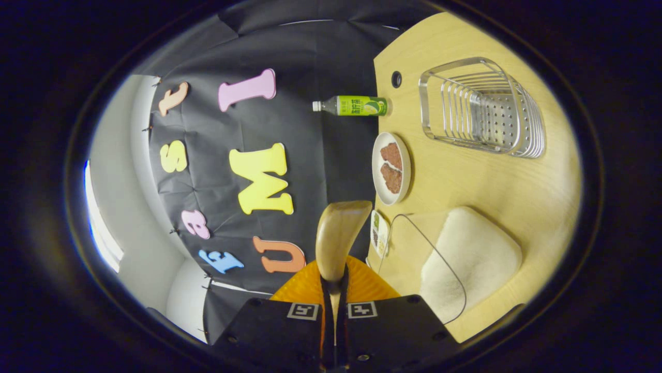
The camera is separated from the spot at (382, 77) by three hundred seventy-three millimetres.
From the camera's viewpoint, the farther of the spot at (226, 101) and the spot at (452, 173) is the spot at (226, 101).
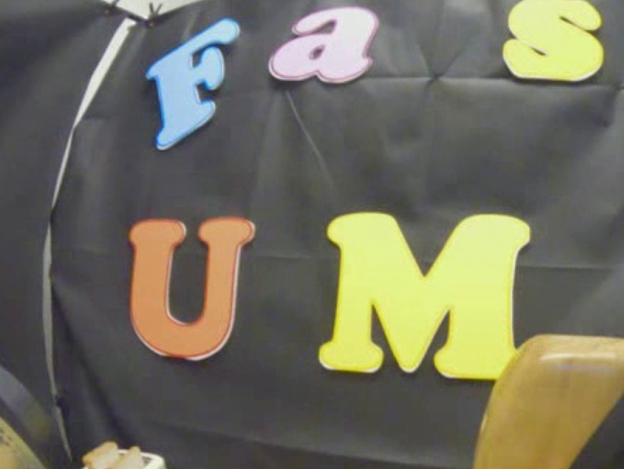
The camera is separated from the spot at (388, 252) by seven hundred seventy millimetres.
From the camera's viewpoint, the farther of the spot at (542, 333) and the spot at (266, 143) is the spot at (266, 143).
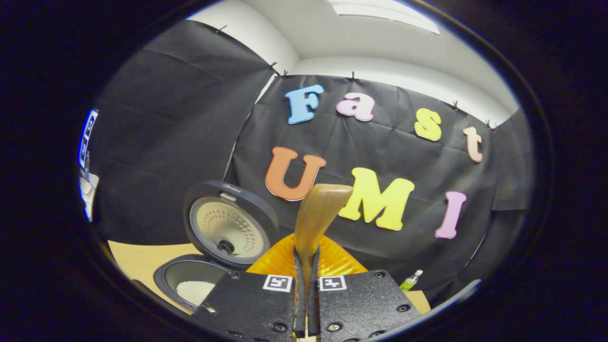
The camera is separated from the spot at (401, 93) by seven hundred twenty-seven millimetres.
From the camera's viewpoint, the farther of the spot at (383, 94) and the spot at (311, 251) is the spot at (383, 94).
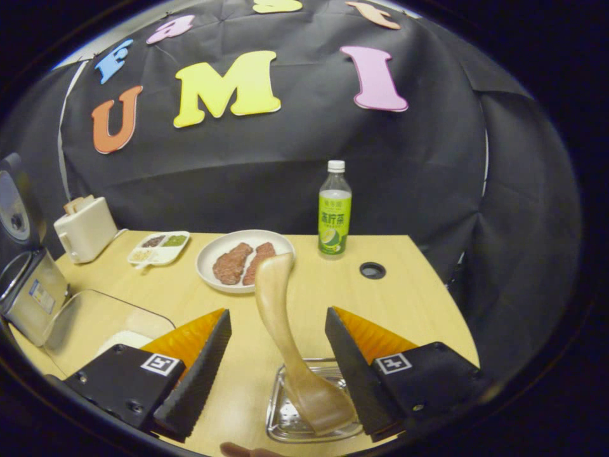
The camera is separated from the spot at (129, 247) by four hundred twenty-three millimetres.
From the camera's viewpoint, the farther of the spot at (244, 175) and the spot at (213, 277) is the spot at (244, 175).
